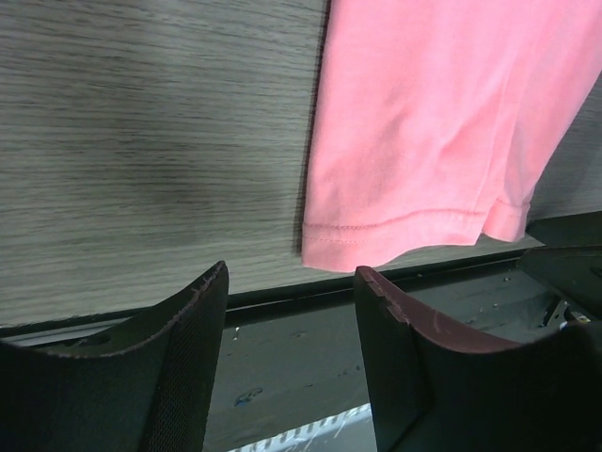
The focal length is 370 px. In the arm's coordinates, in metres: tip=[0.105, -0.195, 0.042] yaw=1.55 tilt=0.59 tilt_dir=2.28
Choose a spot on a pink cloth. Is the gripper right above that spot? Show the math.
Pink cloth: at (450, 99)
Where the gripper would land: (263, 237)
Gap right in the picture ≈ 0.099 m
Gap up in the picture ≈ 0.057 m
Picture right, in the arm's axes = (cos(yaw), sin(yaw)) = (cos(1.55), sin(1.55)) = (0.021, 1.000)
Picture up, in the arm's axes = (-sin(yaw), cos(yaw)) = (-1.000, 0.021)
Move = gap right × picture right + gap up × picture up = 0.099 × (0.021, 1.000) + 0.057 × (-1.000, 0.021) = (-0.055, 0.100) m
Target = tip + move = (0.105, -0.195) + (-0.055, 0.100) = (0.050, -0.095) m
Distance to move = √((-0.055)² + 0.100²) = 0.114 m
Lined up (within 0.02 m)? 0.114 ≥ 0.02, so no
